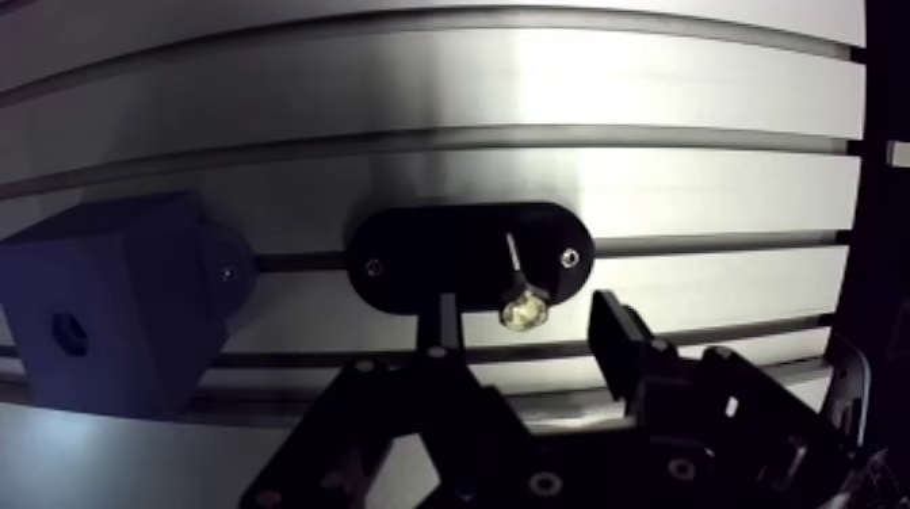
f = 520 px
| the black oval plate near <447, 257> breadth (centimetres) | 4 |
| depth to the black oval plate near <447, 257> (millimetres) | 209 |
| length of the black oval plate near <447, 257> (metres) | 0.10 |
